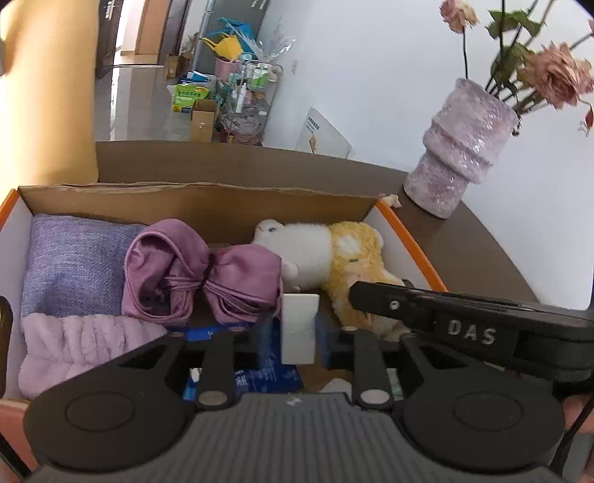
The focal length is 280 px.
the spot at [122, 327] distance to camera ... 0.12 metres
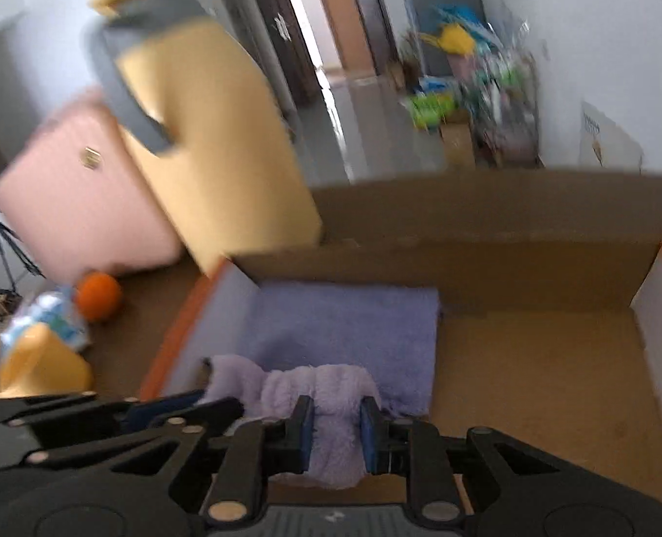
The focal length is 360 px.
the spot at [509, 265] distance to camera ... 0.22 metres
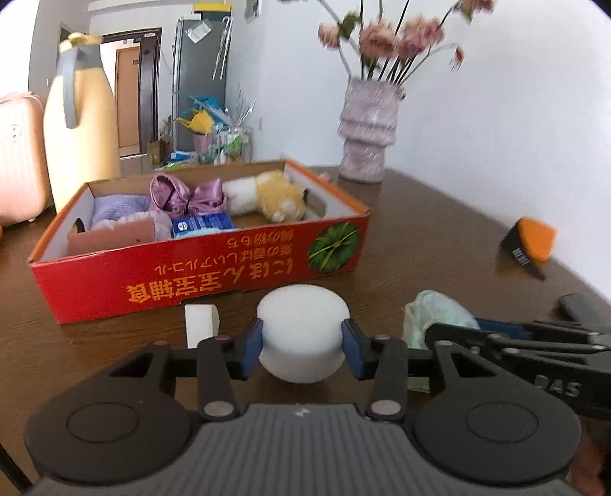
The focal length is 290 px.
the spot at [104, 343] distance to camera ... 0.19 metres
